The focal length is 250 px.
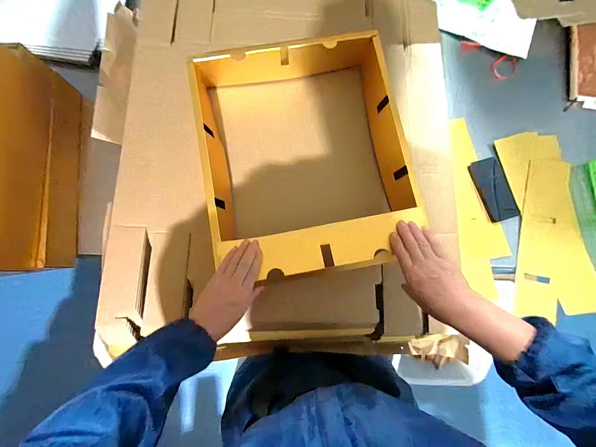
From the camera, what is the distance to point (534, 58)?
0.684 m

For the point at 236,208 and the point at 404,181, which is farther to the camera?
the point at 236,208

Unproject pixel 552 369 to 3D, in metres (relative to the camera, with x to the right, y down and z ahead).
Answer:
(0.275, 0.157, 0.275)

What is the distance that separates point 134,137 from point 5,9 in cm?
63.3

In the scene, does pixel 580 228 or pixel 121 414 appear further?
pixel 580 228

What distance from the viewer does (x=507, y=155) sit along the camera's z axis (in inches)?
25.02

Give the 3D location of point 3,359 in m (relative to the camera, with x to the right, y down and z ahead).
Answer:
(-1.530, 0.706, 1.321)

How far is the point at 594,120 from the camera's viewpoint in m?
0.637

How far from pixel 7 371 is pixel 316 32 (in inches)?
83.46

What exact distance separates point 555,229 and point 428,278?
1.616 feet

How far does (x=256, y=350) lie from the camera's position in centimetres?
53.9

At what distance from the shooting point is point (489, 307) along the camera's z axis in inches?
13.32

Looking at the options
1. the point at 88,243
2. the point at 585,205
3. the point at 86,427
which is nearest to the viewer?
the point at 86,427

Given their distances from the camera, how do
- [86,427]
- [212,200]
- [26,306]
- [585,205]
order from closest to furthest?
1. [86,427]
2. [212,200]
3. [585,205]
4. [26,306]

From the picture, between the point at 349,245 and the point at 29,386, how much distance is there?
5.163 ft

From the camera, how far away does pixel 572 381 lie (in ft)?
0.869

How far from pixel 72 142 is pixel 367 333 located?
80.4 cm

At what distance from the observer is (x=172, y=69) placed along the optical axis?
58.2 centimetres

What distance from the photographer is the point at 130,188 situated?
19.70 inches

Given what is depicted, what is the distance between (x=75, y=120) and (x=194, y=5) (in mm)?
396

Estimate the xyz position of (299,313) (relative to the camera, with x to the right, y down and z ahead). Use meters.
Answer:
(0.003, 0.205, 0.577)

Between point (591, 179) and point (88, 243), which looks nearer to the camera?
point (591, 179)

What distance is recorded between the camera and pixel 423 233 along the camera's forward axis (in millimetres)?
418
